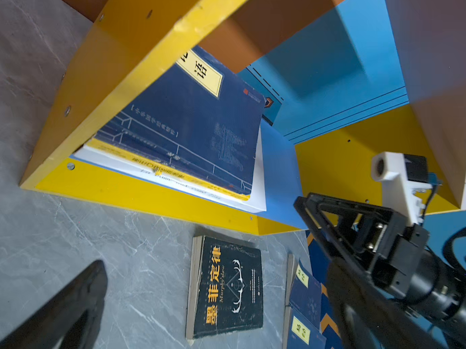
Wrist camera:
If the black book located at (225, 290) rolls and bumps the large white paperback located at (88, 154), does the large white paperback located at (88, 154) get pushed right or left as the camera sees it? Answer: left
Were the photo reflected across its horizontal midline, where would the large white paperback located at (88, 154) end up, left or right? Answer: left
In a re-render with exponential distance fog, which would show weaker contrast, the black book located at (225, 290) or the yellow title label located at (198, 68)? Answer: the black book
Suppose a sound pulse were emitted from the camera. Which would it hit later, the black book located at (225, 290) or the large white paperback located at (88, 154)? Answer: the black book
